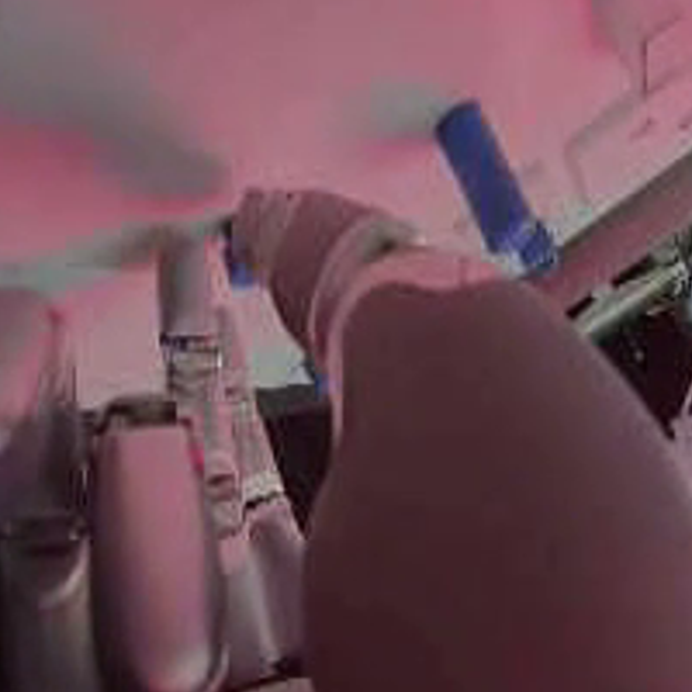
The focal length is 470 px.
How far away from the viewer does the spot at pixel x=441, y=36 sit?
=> 0.12 metres
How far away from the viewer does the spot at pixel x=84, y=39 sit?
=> 0.07 metres
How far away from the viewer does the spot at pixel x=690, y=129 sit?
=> 0.24 metres
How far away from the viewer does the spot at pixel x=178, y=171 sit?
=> 0.11 metres
